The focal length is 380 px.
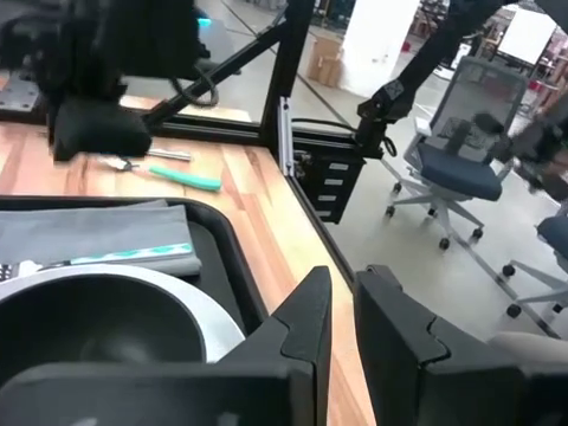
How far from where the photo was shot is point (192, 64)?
0.280 m

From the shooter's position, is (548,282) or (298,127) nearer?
(298,127)

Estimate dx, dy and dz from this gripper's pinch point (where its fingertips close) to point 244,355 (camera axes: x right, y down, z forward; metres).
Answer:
(-0.023, 0.002, -0.048)

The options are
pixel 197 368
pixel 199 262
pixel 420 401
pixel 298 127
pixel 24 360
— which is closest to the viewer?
pixel 197 368

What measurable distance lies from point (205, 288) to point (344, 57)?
480.3cm

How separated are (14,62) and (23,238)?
211mm

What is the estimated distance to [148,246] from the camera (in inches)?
17.34

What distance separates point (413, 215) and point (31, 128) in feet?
8.300

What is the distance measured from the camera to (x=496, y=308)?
6.867 feet

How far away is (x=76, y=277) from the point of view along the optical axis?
32.7 cm

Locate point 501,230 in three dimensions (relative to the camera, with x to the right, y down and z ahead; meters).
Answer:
(1.736, 0.137, 2.942)

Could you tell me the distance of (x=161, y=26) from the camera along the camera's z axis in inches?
10.07

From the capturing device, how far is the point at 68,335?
33.0cm

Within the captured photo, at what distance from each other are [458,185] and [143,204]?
233.6 centimetres

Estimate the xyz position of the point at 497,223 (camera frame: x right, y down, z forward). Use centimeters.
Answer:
(175.9, 8.2, 303.3)

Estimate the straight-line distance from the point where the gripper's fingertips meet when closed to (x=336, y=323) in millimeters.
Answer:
352

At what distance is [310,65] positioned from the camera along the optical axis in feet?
15.708

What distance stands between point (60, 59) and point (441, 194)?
272.6 cm

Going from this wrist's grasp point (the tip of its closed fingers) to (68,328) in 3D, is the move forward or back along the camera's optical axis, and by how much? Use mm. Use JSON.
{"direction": "forward", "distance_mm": 221}

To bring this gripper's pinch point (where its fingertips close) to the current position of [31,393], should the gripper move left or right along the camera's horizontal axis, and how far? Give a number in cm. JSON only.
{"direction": "left", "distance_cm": 4.1}

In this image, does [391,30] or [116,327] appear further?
[391,30]

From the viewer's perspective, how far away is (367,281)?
9.6 centimetres

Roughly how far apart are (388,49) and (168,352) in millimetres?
4870

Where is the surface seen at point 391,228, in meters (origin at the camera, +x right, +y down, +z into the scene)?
(0.715, 0.106, 2.512)

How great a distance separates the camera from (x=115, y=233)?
454mm

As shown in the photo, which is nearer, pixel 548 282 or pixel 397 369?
pixel 397 369

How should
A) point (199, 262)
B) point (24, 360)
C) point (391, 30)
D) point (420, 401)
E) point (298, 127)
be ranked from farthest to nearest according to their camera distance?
1. point (391, 30)
2. point (298, 127)
3. point (199, 262)
4. point (24, 360)
5. point (420, 401)
